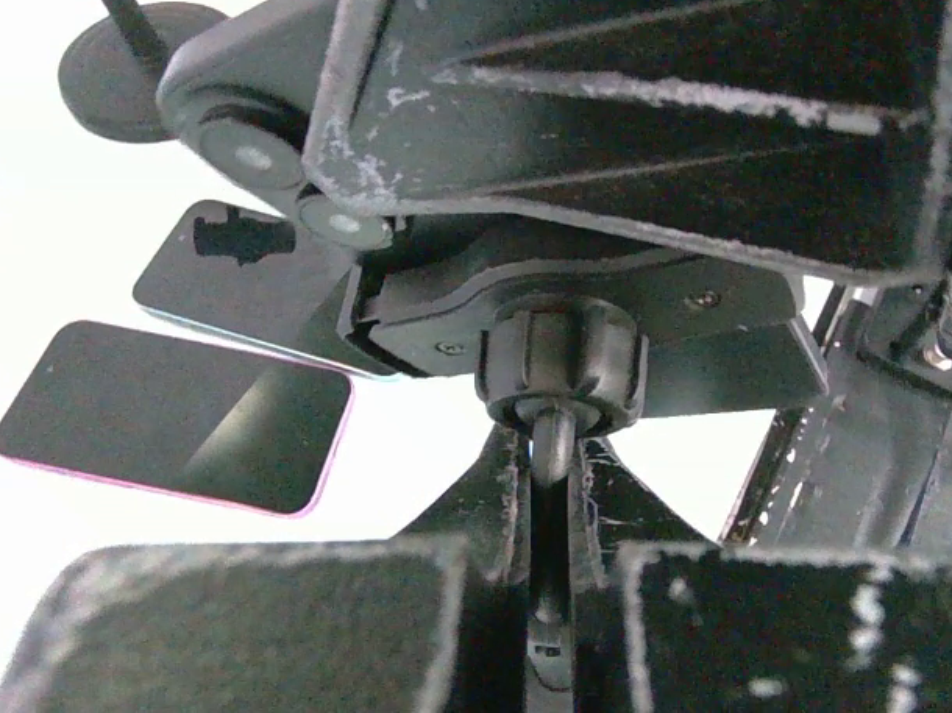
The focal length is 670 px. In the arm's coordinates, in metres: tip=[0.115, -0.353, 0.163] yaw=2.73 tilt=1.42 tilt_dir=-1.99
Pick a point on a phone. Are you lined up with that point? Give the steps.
Phone: at (155, 412)
Going straight down, the gripper lands at: (555, 419)
Error right in the picture ≈ -0.176 m
Error up in the picture ≈ 0.065 m
Picture right, in the arm's axes = (cos(yaw), sin(yaw)) = (cos(2.73), sin(2.73)) = (-0.916, 0.400)
Picture up, in the arm's axes = (-sin(yaw), cos(yaw)) = (-0.400, -0.916)
Move = error right × picture right + error up × picture up = -0.176 × (-0.916, 0.400) + 0.065 × (-0.400, -0.916) = (0.135, -0.130) m
Target = tip + move = (0.115, -0.353) + (0.135, -0.130) = (0.250, -0.483) m
Length of the move = √(0.135² + (-0.130)²) = 0.187 m
Lined up (within 0.02 m)? 0.187 ≥ 0.02, so no
